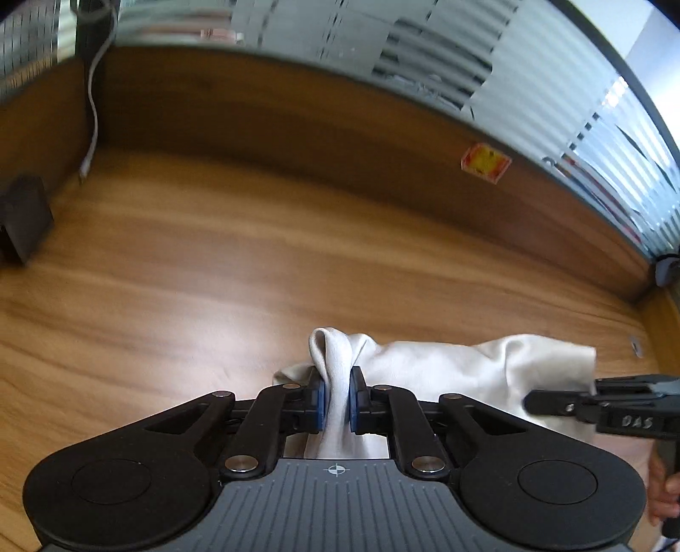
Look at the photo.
<question>Estimate depth: the spot at pixel 545,210. I need it in inches. Tell me briefly.</question>
<answer>It's roughly 14.6 in from the lens.</answer>
<question>How far does the spot at pixel 540,278 sit from the spot at pixel 545,210? I need it in inches. Tell me briefly.</question>
<answer>Looks like 4.4 in.</answer>
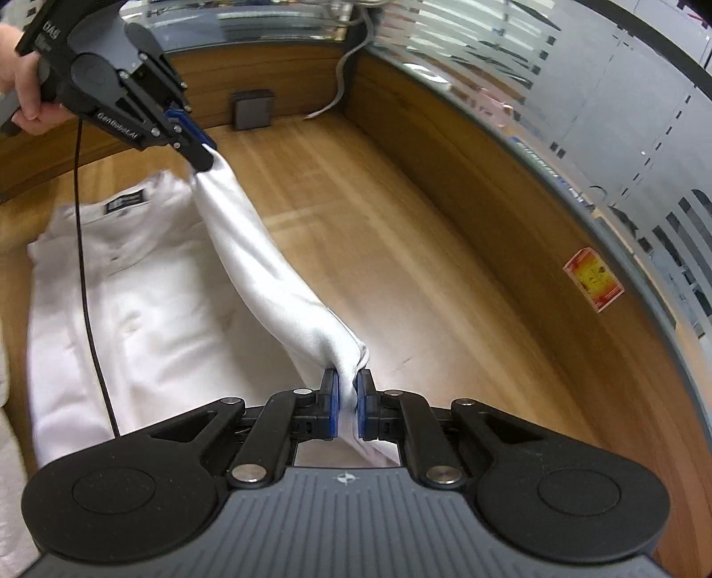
<question>Estimate depth: the spot at pixel 469,373. I need it in inches. Tell me briefly.</question>
<answer>It's roughly 10.3 in from the lens.</answer>
<question>How far does the spot at pixel 91,444 sit from the spot at pixel 513,41? I need it in inches. Tell me briefly.</question>
<answer>Looks like 20.5 in.</answer>
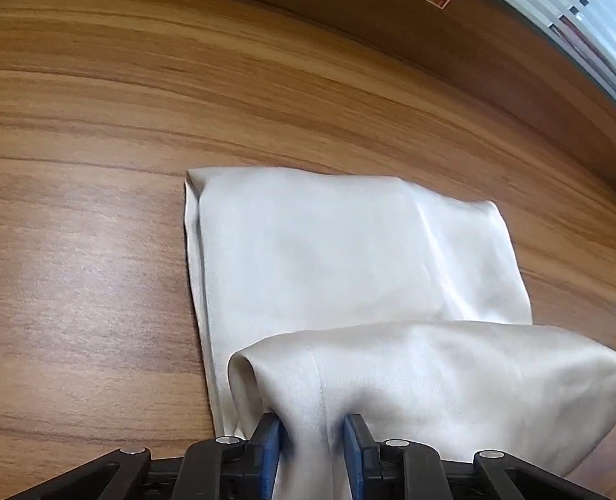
<question>Estimate depth: the spot at pixel 605,54. I need it in inches. Tell me briefly.</question>
<answer>It's roughly 17.4 in from the lens.</answer>
<question>How far does the spot at pixel 291,69 sit from the spot at pixel 605,54? I need it in inches. Tell me briefly.</question>
<answer>Looks like 17.1 in.</answer>
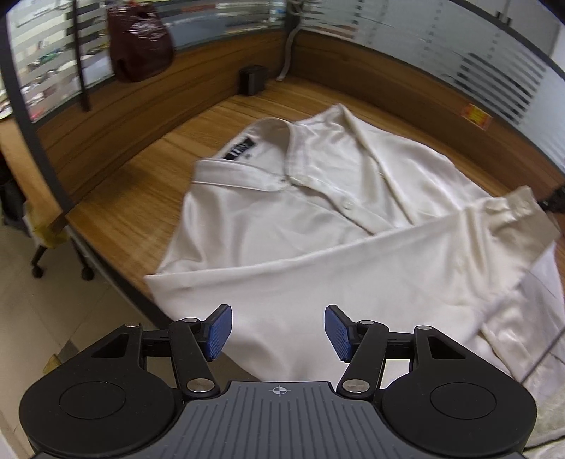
<question>Estimate depth: the spot at pixel 372,328. I need it in inches. Tell me briefly.</question>
<answer>It's roughly 3.6 in from the lens.</answer>
<question>How far does the spot at pixel 337,26 sit from the spot at pixel 436,90? I need it in inches. Tell me briefly.</question>
<answer>Looks like 10.0 in.</answer>
